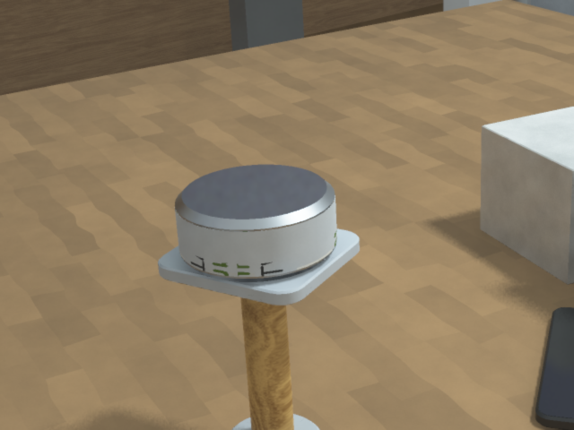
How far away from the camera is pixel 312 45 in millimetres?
1511

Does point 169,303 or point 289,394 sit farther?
point 169,303

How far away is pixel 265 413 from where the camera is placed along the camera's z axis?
63.4cm

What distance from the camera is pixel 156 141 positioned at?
118.2 centimetres

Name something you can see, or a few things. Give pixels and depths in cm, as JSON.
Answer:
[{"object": "can", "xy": [256, 222], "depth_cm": 55.5}]

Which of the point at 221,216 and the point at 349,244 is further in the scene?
the point at 349,244

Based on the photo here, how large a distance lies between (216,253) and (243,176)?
0.062 metres

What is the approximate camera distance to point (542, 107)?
3.979ft

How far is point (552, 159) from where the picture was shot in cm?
81.2

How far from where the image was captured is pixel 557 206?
32.19 inches

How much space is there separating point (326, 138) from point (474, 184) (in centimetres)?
19.8

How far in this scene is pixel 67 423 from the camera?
0.696m

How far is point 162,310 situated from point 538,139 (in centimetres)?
31.3

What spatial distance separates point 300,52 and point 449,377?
0.830 meters

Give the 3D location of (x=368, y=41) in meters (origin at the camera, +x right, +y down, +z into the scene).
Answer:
(0.110, -0.234, 1.511)

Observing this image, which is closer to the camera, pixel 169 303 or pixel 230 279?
pixel 230 279

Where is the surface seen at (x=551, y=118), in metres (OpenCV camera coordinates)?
(0.211, -0.077, 0.896)

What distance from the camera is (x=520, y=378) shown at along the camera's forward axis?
713mm
